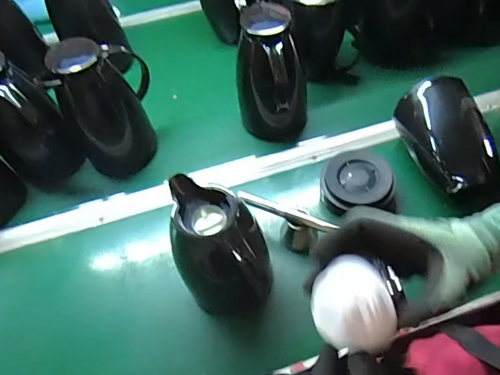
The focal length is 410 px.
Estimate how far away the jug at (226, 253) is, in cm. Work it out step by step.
Opposite edges: (187, 175), (209, 315)
Physical span ≈ 18.9 cm
Span in pixels = √((209 - 187)² + (315 - 175)²) = 142 px
Distance from the camera = focal length · physical span / span in pixels = 410 · 18.9 / 142 = 54.6 cm
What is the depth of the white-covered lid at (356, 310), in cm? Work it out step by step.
Opposite edges: (356, 255), (356, 353)
Physical span ≈ 7.6 cm
Span in pixels = 353 - 255 = 98 px
Distance from the camera = focal length · physical span / span in pixels = 410 · 7.6 / 98 = 31.8 cm
